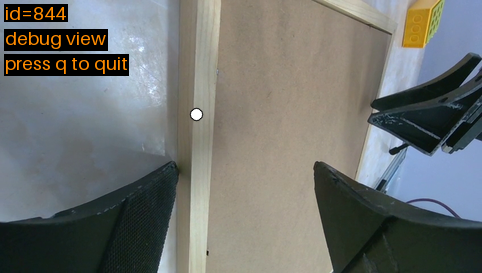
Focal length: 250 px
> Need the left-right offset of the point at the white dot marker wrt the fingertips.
Best guess: 2.7 centimetres left.
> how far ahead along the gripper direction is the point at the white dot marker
1.5 centimetres forward.
